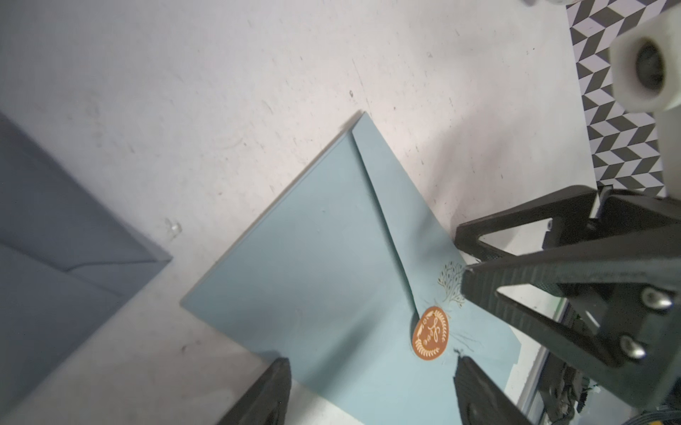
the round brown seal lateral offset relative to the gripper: right by 4.3 cm
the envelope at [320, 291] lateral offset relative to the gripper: left by 1.9 cm
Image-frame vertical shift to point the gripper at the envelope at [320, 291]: up
